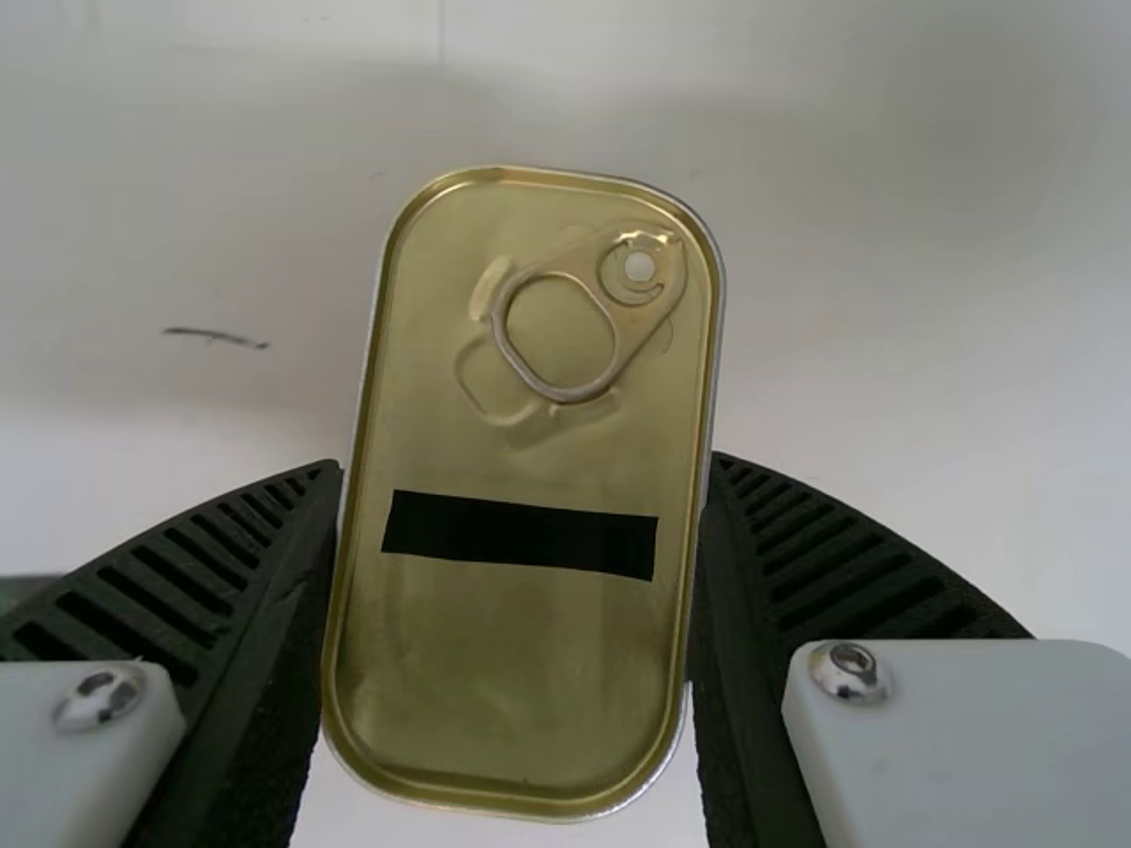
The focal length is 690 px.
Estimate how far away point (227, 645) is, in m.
0.081
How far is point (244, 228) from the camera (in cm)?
15.9
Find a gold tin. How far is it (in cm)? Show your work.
Location: (532, 681)
Endpoints: (485, 811), (570, 172)
Span in pixels = sqrt((570 - 485)^2 + (811 - 172)^2) = 645 px
Actual span ≈ 10.5 cm
Distance from the camera = focal length * actual span / span in pixels = 690 * 10.5 / 645 = 11.2 cm
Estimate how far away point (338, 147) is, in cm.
16.3
